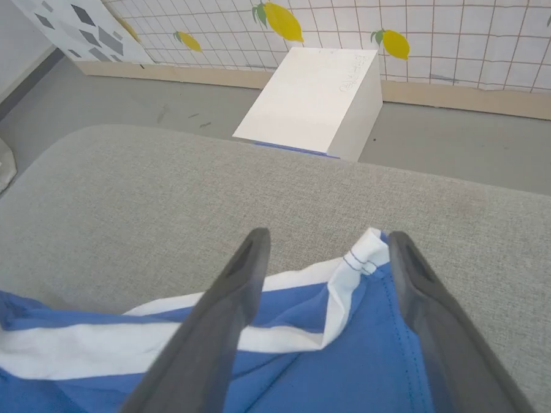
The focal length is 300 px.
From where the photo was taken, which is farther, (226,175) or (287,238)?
(226,175)

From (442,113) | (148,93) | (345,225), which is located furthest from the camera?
(148,93)

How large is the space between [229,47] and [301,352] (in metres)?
0.885

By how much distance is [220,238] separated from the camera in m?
0.240

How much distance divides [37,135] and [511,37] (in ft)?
5.383

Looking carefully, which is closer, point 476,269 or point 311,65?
point 476,269

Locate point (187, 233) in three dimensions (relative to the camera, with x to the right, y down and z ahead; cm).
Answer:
(-7.0, 2.2, 25.4)

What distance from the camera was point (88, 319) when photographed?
0.186 metres

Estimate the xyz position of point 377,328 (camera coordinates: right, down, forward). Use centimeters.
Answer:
(5.1, 6.1, 14.6)

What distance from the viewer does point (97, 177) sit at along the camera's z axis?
1.145 feet

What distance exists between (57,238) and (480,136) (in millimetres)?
735

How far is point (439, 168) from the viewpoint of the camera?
60.3 centimetres

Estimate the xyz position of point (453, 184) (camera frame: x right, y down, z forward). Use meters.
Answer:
(0.130, -0.017, 0.207)

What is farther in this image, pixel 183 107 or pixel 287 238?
pixel 183 107

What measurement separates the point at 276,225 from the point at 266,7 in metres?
0.652

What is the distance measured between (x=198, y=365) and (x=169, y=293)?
17.7 centimetres

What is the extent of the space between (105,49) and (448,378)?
144.3cm

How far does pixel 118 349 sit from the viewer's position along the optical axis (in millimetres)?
166

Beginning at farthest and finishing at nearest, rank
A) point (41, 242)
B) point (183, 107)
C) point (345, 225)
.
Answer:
point (183, 107), point (41, 242), point (345, 225)

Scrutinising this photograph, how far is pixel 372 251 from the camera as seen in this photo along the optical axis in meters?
0.133

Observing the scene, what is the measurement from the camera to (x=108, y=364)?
0.536 feet

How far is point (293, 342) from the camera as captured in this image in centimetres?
14.3

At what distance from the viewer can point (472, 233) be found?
0.581 feet
